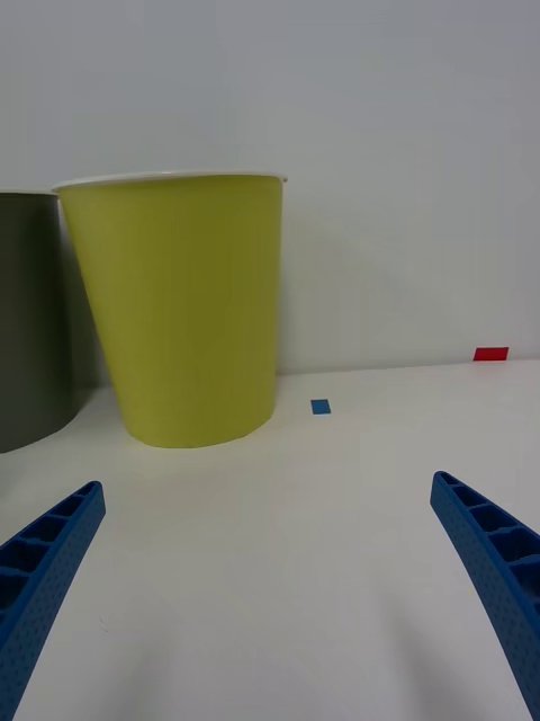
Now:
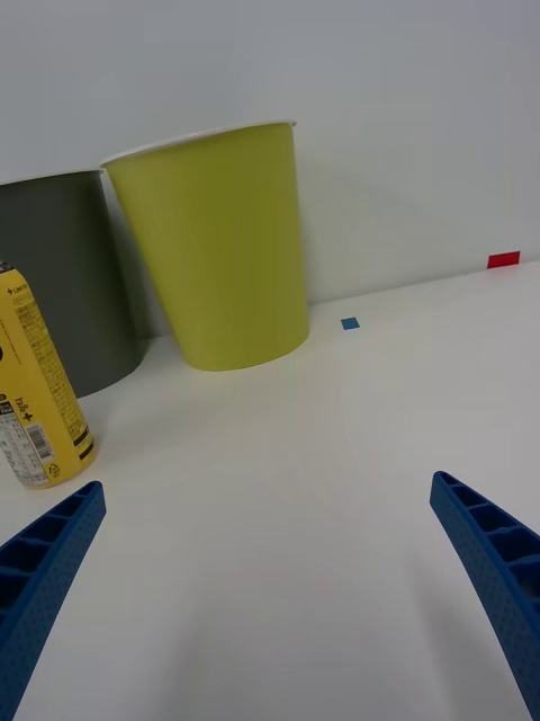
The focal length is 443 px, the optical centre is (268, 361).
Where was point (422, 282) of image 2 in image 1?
[404, 365]
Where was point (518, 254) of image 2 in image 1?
[506, 349]
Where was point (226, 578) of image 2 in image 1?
out of view
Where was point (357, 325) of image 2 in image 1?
[328, 410]
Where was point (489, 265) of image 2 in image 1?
[476, 357]
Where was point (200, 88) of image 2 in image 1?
[190, 126]
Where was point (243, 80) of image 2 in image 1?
[238, 126]
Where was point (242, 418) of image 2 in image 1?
[175, 521]
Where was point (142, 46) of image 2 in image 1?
[131, 73]
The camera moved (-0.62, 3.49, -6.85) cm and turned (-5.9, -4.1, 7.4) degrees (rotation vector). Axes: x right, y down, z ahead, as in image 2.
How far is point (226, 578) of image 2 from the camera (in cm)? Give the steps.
In image 1: out of view, so can't triangulate
Estimated depth ~ 23.5 cm
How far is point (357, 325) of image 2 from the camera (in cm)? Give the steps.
In image 1: (328, 410)
Lens distortion: small
With the camera's turn undone = (328, 410) rotated by (5.9, 4.1, -7.4) degrees = (363, 354)
Parallax in y = 354 - 325 = 29 px
Pixels from centre = 354 - 361 = -7 px
Depth = (focal length * move down - pixels from centre * move ahead) / parallax = (443 * 3.49 - (-7) * (-6.85)) / 29 = (1546.07 - 47.95) / 29 = 1498.12 / 29 = 51.7 cm
